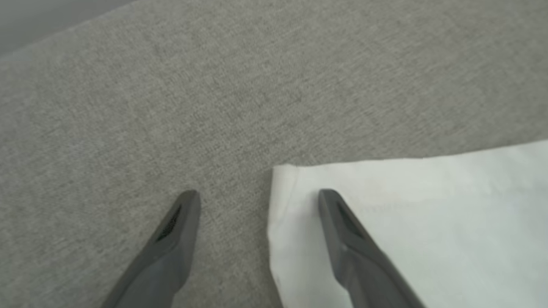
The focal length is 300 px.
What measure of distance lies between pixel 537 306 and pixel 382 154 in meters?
0.072

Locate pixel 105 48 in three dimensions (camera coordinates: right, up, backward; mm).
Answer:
(-64, 40, -113)

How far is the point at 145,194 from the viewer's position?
0.093 metres

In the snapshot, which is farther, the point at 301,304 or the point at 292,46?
the point at 292,46

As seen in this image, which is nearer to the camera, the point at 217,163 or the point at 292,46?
the point at 217,163

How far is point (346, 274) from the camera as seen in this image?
0.076 meters

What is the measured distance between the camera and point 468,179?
0.352 ft

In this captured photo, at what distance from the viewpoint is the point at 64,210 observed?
3.45 inches

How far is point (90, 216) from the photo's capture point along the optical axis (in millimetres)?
88

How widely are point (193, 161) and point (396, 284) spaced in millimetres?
70

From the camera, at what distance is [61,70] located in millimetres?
106

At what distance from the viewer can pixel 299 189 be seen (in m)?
0.102

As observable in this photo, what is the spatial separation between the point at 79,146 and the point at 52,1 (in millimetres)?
347

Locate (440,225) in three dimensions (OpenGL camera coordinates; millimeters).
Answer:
(56, -24, -100)

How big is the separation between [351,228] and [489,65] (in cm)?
11.5

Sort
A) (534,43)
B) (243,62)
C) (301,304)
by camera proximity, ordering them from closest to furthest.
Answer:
(301,304), (243,62), (534,43)

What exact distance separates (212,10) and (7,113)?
85 millimetres

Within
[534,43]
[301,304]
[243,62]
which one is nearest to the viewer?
[301,304]

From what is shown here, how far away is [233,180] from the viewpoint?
99mm

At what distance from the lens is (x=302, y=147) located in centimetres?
10.8

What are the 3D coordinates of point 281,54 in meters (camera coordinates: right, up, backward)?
(0.003, 0.039, -0.122)

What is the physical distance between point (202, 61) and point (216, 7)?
2.9cm

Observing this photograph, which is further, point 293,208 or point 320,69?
point 320,69
